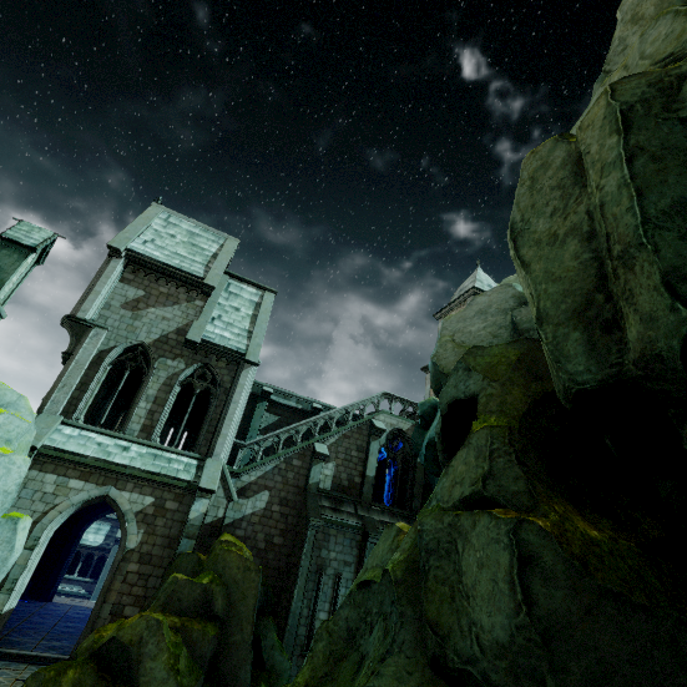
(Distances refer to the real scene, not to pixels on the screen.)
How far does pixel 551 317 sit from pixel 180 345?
18.4 m

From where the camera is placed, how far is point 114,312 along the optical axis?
19.7m

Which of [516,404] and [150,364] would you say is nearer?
[516,404]

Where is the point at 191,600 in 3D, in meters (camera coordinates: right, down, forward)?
(-4.86, 8.21, 13.37)

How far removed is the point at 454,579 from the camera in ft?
19.2

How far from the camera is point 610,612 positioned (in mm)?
4426

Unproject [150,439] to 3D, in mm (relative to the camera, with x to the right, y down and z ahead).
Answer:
(-8548, 4204, 18201)

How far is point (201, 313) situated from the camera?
21774mm

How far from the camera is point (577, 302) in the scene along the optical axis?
5.76 m

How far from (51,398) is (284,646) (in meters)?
14.0

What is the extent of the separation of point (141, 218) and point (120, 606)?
18.8 metres

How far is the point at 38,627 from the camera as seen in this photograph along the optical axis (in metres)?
17.4

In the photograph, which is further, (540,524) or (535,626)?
(540,524)

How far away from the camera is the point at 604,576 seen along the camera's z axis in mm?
4619

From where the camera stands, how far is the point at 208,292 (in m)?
21.6

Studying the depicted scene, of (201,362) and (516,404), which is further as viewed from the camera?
(201,362)

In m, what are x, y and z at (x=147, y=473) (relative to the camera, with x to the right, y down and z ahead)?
(-8.05, 5.30, 17.00)

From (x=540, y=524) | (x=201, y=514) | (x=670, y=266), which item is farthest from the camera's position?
(x=201, y=514)

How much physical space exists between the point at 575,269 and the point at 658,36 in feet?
14.5

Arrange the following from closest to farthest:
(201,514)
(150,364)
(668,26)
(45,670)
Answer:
(668,26), (45,670), (201,514), (150,364)

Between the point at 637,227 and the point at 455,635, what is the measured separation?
18.5ft

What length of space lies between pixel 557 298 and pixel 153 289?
65.5 feet

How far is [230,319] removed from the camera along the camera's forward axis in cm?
2275
